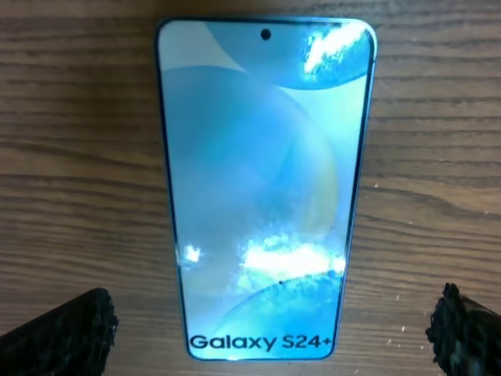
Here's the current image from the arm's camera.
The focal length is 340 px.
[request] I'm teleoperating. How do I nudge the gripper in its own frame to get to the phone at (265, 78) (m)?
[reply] left 0.004 m; up 0.054 m; forward 0.054 m
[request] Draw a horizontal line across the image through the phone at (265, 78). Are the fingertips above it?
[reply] no
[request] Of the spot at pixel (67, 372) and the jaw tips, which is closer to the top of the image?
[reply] the jaw tips
